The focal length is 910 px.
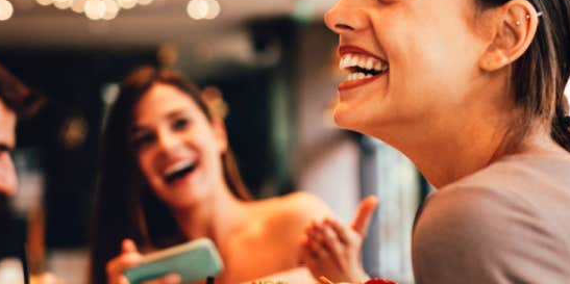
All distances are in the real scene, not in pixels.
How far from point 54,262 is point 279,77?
12.5ft

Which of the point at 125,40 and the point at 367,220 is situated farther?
the point at 125,40

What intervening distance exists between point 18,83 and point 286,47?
8.72 meters

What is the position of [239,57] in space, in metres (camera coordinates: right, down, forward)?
(-0.64, -1.16, 12.50)

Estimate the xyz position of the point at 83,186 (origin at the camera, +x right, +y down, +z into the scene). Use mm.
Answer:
(-2812, 624, 12457)

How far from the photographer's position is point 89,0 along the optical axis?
23.3 ft

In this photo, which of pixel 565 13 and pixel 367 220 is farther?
pixel 367 220

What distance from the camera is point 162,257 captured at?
2.39m

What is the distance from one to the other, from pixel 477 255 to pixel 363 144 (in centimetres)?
1045

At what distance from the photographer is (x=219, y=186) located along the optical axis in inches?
134

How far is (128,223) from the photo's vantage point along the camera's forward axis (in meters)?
3.33

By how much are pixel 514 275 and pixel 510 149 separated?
336mm

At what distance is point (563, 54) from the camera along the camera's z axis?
55.7 inches

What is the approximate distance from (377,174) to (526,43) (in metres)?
10.5

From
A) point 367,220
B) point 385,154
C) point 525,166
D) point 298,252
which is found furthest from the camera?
point 385,154

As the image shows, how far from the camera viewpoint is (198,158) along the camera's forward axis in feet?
10.7

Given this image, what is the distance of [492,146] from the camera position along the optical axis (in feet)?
4.55

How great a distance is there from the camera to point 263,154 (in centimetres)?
1249

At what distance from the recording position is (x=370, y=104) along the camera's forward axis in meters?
1.40

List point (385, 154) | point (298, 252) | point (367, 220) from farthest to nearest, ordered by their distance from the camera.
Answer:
1. point (385, 154)
2. point (298, 252)
3. point (367, 220)

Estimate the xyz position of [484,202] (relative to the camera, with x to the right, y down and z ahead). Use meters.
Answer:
(0.23, 0.07, 1.11)

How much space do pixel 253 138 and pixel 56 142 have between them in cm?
275

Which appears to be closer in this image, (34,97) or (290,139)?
(34,97)
